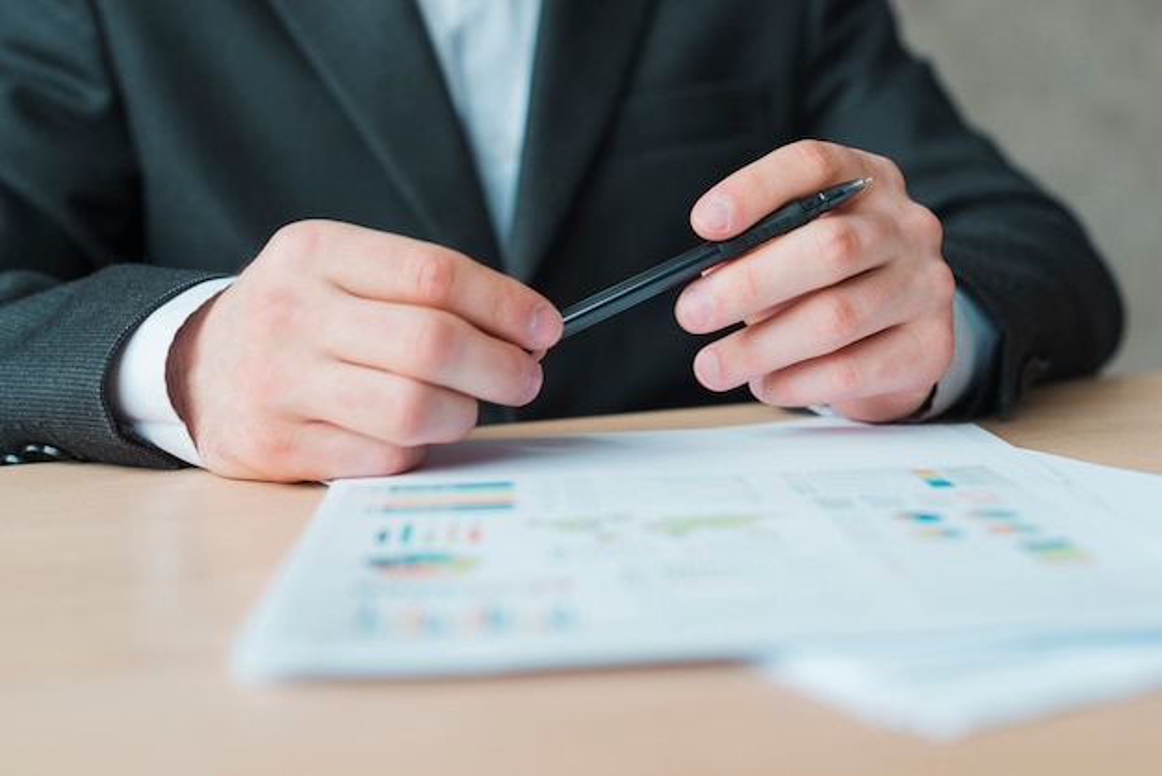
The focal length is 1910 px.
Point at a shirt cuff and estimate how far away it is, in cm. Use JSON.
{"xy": [149, 375], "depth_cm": 66.5}
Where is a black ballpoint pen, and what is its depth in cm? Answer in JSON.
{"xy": [702, 257], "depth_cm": 65.3}
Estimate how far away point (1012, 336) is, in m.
0.756
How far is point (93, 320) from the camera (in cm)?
68.9
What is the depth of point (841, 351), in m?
0.685
